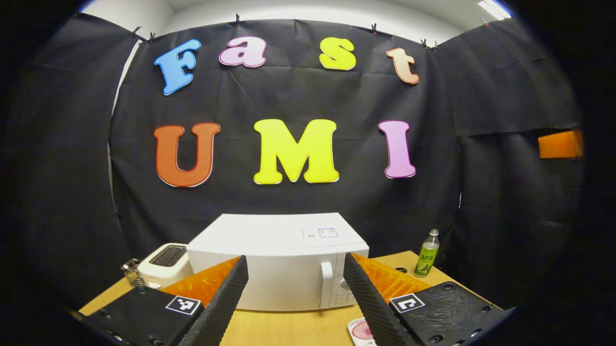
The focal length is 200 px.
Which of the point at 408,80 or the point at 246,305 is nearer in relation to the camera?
the point at 246,305

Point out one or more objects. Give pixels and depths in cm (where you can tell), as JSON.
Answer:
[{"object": "white toaster", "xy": [166, 263], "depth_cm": 36.7}, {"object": "green bottle", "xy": [427, 254], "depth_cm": 49.1}, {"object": "plate", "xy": [363, 332]}, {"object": "white microwave oven", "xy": [276, 262], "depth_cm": 36.6}, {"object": "table", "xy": [288, 342]}]

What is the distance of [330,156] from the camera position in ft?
2.73

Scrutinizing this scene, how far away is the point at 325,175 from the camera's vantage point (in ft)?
2.70

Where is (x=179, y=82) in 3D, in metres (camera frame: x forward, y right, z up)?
(0.685, -0.600, 0.490)

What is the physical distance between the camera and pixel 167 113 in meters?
0.68

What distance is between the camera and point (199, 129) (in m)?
0.72

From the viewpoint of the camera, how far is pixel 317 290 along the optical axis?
0.39 meters

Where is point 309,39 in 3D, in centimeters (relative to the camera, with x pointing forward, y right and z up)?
(81.0, 1.8, 80.5)

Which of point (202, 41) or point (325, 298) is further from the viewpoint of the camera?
point (202, 41)

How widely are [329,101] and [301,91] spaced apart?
138 millimetres

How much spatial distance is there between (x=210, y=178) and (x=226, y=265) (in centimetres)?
70.2

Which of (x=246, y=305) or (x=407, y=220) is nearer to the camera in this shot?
(x=246, y=305)

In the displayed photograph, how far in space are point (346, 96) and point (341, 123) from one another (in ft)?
0.52

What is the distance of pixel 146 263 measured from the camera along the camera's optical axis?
33.5 centimetres

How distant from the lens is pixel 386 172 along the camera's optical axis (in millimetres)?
821

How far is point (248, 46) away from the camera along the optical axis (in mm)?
756

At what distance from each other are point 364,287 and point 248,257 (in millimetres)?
326
